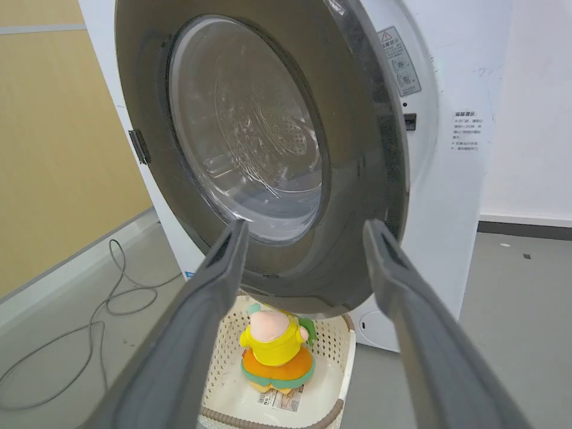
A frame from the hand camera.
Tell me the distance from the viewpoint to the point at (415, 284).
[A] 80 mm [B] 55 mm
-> [A] 80 mm
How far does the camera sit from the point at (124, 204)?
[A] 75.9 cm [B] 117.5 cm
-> [B] 117.5 cm
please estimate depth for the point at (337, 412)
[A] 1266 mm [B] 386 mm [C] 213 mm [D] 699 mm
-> [B] 386 mm
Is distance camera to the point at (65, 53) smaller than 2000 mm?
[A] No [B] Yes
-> [B] Yes
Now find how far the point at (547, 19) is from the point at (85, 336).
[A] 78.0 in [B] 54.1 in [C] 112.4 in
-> [B] 54.1 in
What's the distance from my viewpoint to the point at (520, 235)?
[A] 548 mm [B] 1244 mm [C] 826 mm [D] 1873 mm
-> [C] 826 mm
